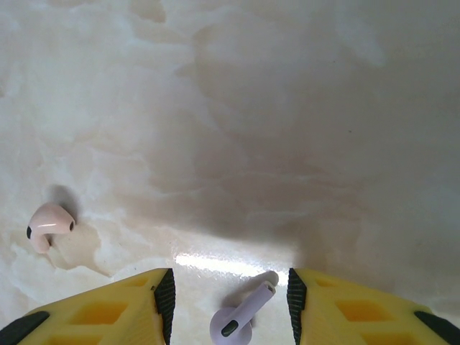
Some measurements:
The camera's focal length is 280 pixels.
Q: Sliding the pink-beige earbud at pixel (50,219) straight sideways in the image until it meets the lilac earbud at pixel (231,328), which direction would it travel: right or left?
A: right
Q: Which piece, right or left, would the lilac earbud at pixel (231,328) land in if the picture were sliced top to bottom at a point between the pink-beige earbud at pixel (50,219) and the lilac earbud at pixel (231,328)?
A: right
